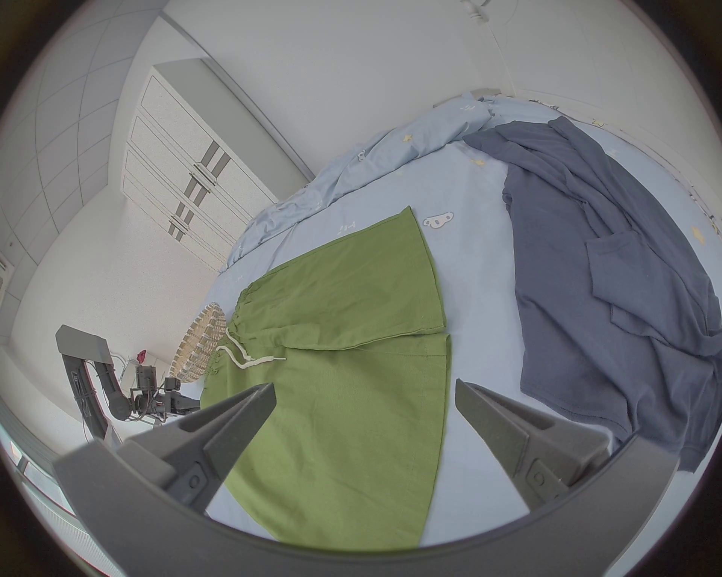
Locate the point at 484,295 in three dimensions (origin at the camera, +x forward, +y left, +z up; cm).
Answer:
(18.7, -13.4, -0.7)

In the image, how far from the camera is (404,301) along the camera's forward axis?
225mm

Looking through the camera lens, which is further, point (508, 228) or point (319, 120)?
point (319, 120)

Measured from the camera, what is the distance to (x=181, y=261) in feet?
6.58

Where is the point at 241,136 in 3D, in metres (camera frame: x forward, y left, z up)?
(1.033, 0.850, 1.093)

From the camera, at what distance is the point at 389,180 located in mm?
501

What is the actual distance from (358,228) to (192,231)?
212.4 centimetres

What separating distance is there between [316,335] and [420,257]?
0.18 metres

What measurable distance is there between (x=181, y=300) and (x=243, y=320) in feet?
10.30

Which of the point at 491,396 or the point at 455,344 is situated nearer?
the point at 491,396

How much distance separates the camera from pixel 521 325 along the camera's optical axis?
14.7cm

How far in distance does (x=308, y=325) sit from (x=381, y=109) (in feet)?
5.22

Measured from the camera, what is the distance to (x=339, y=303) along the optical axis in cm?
28.6

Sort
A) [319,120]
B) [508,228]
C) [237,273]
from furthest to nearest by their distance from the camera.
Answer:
[319,120], [237,273], [508,228]

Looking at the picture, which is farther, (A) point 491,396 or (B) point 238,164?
(B) point 238,164

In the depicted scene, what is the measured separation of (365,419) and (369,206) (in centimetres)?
44.3

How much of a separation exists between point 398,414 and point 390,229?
29.5cm

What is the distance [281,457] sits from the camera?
185 millimetres

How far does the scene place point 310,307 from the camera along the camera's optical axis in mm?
308

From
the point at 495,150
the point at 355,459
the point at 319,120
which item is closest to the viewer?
the point at 355,459

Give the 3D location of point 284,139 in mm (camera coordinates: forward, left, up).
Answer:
(1322, 635, 1260)

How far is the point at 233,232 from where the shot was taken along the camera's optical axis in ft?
5.12

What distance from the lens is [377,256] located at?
321mm
